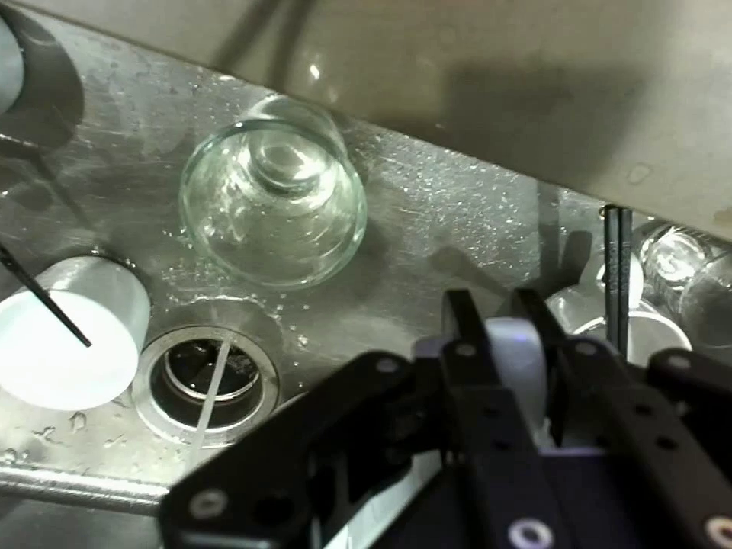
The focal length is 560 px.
- How far are the point at x=76, y=290 and the mug near x=517, y=367 from each other?
- approx. 298 mm
- How far are the point at x=579, y=429 and the point at x=301, y=415 from each other?
- approx. 56 mm
- How far are the point at x=626, y=454 and the point at x=255, y=226 from each other?
- approx. 271 mm
